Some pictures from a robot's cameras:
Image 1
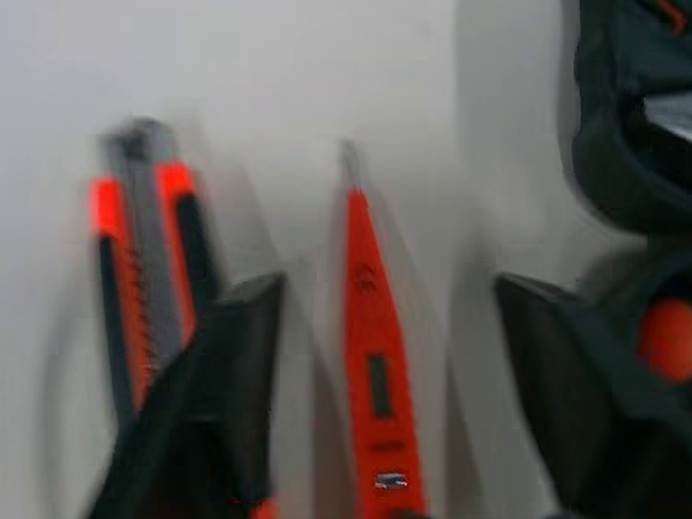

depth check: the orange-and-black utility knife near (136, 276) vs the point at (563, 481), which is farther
The orange-and-black utility knife near (136, 276).

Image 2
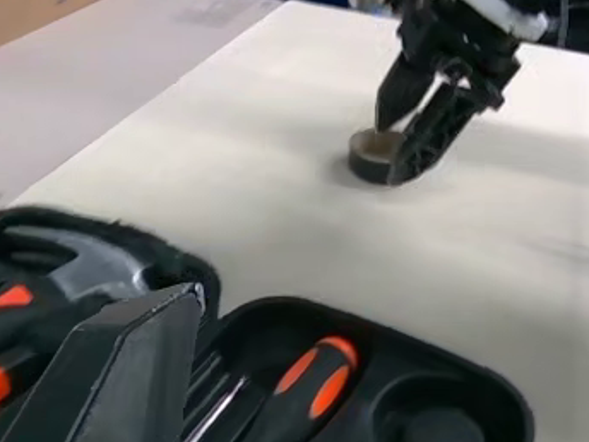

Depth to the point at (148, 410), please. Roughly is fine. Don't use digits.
Eight centimetres.

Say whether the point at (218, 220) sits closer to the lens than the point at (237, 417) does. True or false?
False.

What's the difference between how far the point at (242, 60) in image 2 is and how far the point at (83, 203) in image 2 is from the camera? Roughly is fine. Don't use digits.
Twenty centimetres.

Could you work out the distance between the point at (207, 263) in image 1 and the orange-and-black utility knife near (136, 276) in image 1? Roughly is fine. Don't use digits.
Two centimetres.

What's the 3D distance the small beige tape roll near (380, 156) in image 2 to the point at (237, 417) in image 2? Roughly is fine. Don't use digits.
Twenty-two centimetres.

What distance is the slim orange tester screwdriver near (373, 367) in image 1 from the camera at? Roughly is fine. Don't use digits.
Twelve centimetres.

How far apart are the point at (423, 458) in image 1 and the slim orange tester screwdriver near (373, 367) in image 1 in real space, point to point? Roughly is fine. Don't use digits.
Three centimetres.

